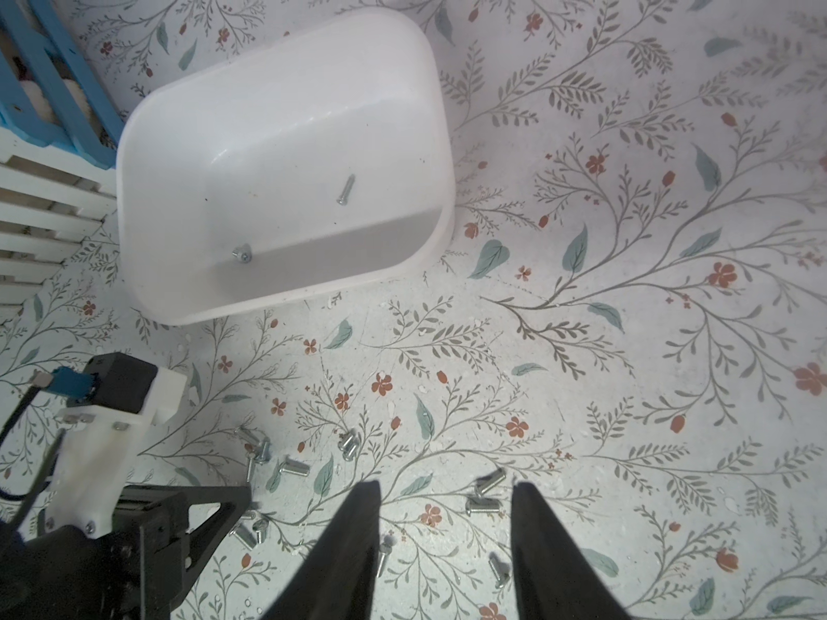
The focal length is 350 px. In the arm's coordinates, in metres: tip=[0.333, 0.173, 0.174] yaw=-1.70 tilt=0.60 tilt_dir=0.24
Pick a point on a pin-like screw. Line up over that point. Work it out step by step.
Pin-like screw: at (476, 504)
Where the gripper would land: (498, 402)
Offset right in the picture ~ -0.015 m
Offset up in the picture ~ -0.068 m
Picture right, in the arm's axes = (cos(yaw), sin(yaw)) = (cos(-1.70), sin(-1.70)) = (-0.129, -0.992)
Picture up, in the arm's axes = (-sin(yaw), cos(yaw)) = (0.992, -0.129)
Move = offset right * picture right + offset up * picture up = -0.015 * (-0.129, -0.992) + (-0.068) * (0.992, -0.129) = (-0.066, 0.024) m
New position = tip + move = (0.333, 0.173) + (-0.066, 0.024) = (0.267, 0.197) m
Length of the move = sqrt((-0.066)**2 + 0.024**2) = 0.070 m
Lined up before the move (within 0.02 m)? 0.070 >= 0.02, so no
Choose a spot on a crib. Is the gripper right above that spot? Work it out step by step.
Crib: at (29, 167)
Where the gripper would land: (498, 402)
Offset right in the picture ~ -0.354 m
Offset up in the picture ~ 0.164 m
Picture right, in the arm's axes = (cos(yaw), sin(yaw)) = (cos(-1.70), sin(-1.70)) = (-0.129, -0.992)
Picture up, in the arm's axes = (-sin(yaw), cos(yaw)) = (0.992, -0.129)
Move = offset right * picture right + offset up * picture up = -0.354 * (-0.129, -0.992) + 0.164 * (0.992, -0.129) = (0.208, 0.330) m
New position = tip + move = (0.333, 0.173) + (0.208, 0.330) = (0.541, 0.503) m
Length of the move = sqrt(0.208**2 + 0.330**2) = 0.390 m
Lined up (within 0.02 m)? 0.390 >= 0.02, so no
